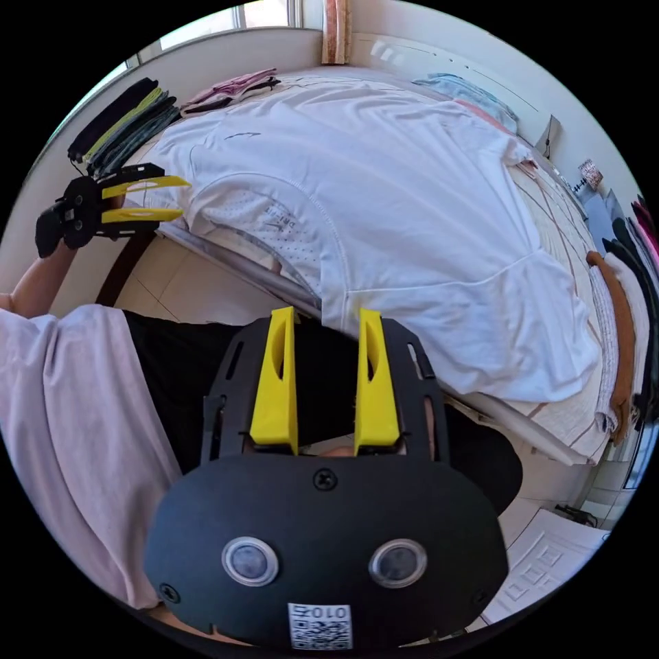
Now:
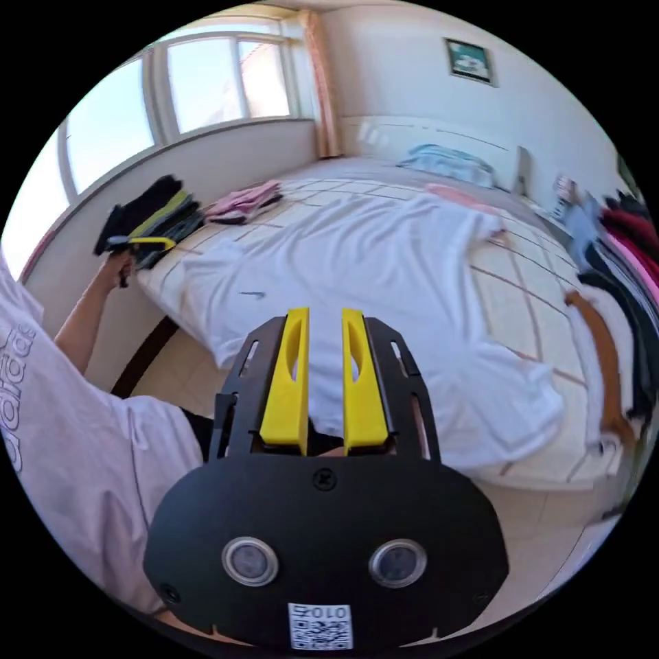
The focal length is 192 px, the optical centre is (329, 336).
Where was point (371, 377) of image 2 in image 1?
moved
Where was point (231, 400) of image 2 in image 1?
on the gripper
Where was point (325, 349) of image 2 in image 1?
[339, 200]
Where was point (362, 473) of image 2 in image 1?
on the gripper
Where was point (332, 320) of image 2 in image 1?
[350, 168]
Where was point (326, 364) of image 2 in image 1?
[340, 222]
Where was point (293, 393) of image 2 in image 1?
moved
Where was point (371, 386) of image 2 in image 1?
moved
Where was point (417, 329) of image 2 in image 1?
[466, 202]
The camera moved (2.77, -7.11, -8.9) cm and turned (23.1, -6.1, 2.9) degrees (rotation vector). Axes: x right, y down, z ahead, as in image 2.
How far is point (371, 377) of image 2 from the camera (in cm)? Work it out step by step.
In image 1: it moved, so can't triangulate
Estimated depth ≈ 7.9 cm
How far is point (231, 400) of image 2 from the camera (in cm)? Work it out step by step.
In image 1: it moves with the camera, so can't triangulate
Estimated depth ≈ 7.0 cm
